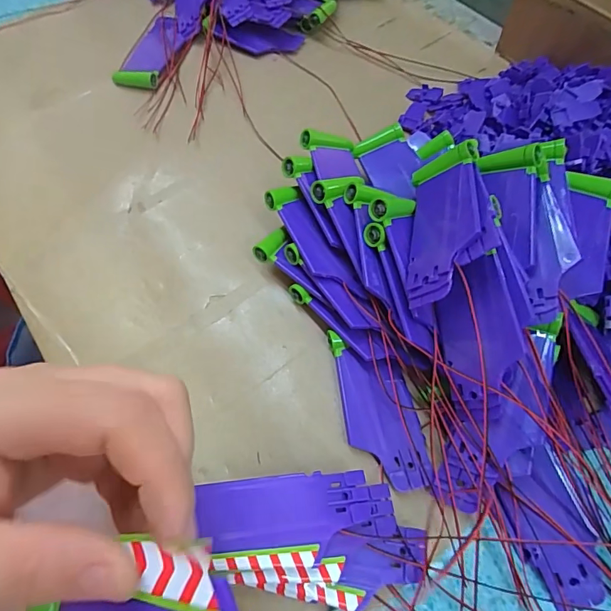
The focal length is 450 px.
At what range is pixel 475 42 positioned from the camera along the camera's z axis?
0.379m

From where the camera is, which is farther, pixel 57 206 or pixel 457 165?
pixel 57 206

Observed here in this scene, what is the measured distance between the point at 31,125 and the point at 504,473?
0.412 m

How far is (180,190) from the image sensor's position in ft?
1.050

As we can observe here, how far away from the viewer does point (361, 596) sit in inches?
7.65

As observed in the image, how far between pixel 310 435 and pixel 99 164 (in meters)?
0.255

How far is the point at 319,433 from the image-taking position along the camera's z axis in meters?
0.239

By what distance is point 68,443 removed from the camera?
4.89 inches

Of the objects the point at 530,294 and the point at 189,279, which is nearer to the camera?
the point at 530,294

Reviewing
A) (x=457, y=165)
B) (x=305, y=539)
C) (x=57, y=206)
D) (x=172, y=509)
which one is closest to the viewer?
(x=172, y=509)

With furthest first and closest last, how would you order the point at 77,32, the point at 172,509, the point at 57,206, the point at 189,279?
the point at 77,32, the point at 57,206, the point at 189,279, the point at 172,509

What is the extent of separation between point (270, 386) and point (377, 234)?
103mm

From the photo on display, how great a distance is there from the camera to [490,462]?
0.204 metres

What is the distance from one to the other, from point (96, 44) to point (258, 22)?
0.511ft

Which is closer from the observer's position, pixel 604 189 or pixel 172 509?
pixel 172 509

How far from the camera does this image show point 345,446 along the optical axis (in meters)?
0.234

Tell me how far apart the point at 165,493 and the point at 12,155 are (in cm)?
33.4

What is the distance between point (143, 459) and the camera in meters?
0.121

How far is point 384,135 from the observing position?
0.970 feet

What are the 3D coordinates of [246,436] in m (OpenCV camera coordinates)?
(-0.031, 0.070, 0.239)

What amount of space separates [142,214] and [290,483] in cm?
21.0

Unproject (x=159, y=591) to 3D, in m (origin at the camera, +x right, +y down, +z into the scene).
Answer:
(-0.040, 0.078, 0.122)

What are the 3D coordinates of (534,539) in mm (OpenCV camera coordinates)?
(104, 107, 203)
